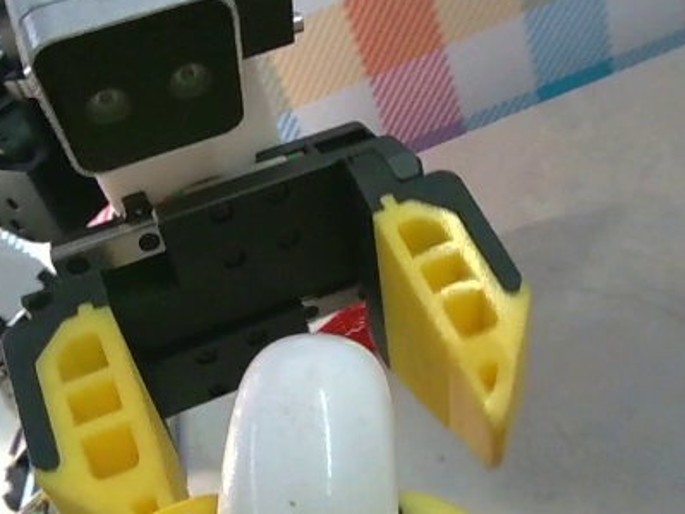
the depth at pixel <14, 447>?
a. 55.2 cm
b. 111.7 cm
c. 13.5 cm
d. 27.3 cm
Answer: a.
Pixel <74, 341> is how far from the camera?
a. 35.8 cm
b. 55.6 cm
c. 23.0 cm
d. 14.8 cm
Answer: d.
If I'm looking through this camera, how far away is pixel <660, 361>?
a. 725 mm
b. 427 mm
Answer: b.
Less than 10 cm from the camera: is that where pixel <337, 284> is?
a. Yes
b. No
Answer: b.
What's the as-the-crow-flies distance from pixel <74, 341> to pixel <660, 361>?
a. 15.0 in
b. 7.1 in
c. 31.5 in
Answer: a.
